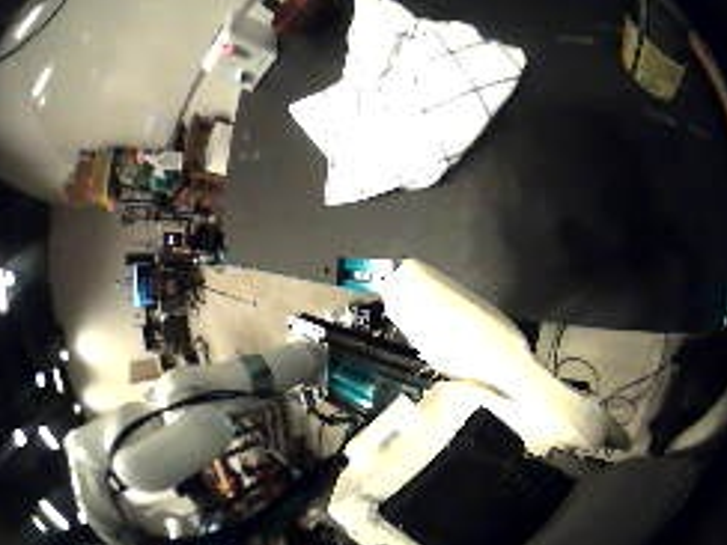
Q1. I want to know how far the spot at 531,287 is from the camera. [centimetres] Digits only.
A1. 19.2

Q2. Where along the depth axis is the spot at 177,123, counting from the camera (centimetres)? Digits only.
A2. 100.3

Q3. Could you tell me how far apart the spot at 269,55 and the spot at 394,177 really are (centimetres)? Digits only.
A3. 61.2

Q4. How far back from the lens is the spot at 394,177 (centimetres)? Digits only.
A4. 23.8

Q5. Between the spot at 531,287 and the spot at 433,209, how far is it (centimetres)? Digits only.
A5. 13.4

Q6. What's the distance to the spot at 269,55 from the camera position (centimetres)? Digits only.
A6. 42.7

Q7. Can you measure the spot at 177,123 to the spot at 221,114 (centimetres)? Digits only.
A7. 35.4

